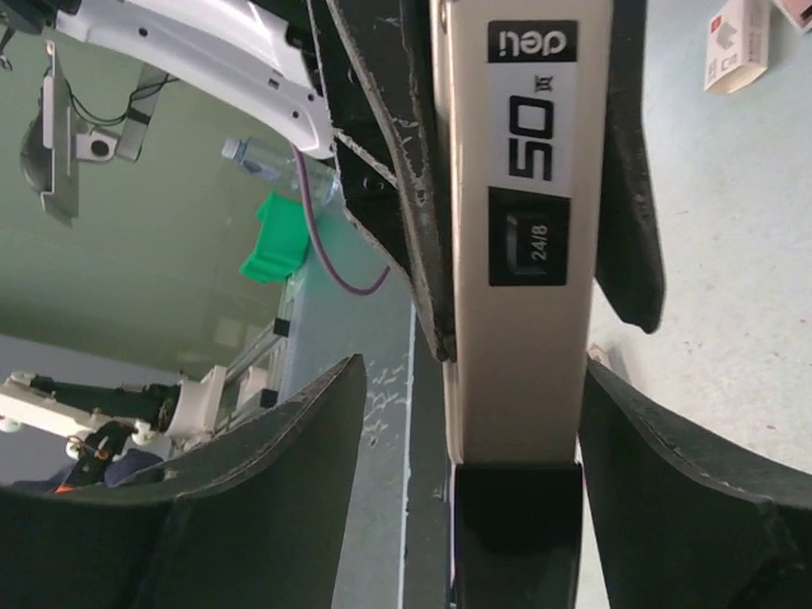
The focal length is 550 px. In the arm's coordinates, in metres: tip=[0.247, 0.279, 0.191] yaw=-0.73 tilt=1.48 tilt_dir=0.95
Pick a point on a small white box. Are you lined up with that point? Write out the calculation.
Small white box: pixel (737, 38)
Spot straight below the gripper: (775, 469)
Error right in the picture ≈ 0.055 m, after correcting for the viewing angle (in raw pixels, the point is left of the landing spot)
Error up in the picture ≈ 0.233 m
Picture right, in the arm's axes = (cos(yaw), sin(yaw)) = (cos(-0.73), sin(-0.73)) = (0.745, -0.667)
Picture up, in the arm's axes = (-sin(yaw), cos(yaw)) = (0.667, 0.745)
Move = error right * picture right + error up * picture up = 0.055 * (0.745, -0.667) + 0.233 * (0.667, 0.745) = (0.196, 0.137) m
New position = tip + move = (0.247, 0.279) + (0.196, 0.137) = (0.443, 0.416) m
Distance to move = sqrt(0.196^2 + 0.137^2) = 0.239 m
Lined up (within 0.02 m)? 0.239 >= 0.02, so no
